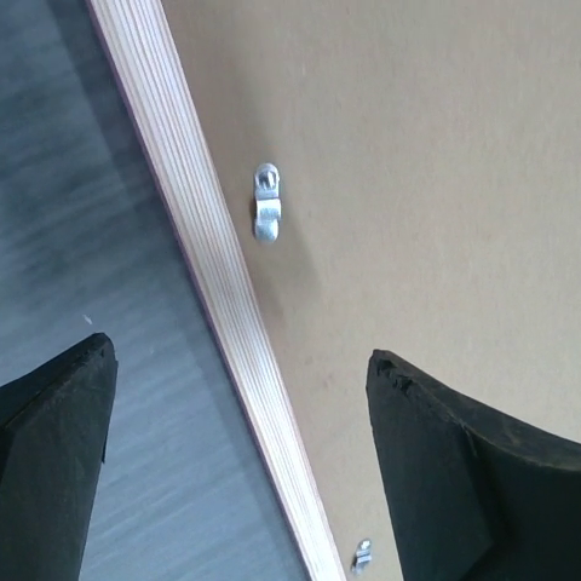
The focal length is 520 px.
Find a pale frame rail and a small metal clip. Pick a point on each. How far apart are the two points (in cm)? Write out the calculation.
Pale frame rail: at (180, 168), depth ≈ 15.0 cm
Small metal clip: at (266, 176), depth ≈ 16.6 cm
Offset across the image ≈ 2.5 cm
Depth offset = 16.6 − 15.0 = 1.6 cm
Total distance = √(offset across the image² + depth offset²) = √(2.5² + 1.6²) = 3.0 cm
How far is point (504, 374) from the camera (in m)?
0.24
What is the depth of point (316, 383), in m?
0.21
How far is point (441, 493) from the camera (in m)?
0.09
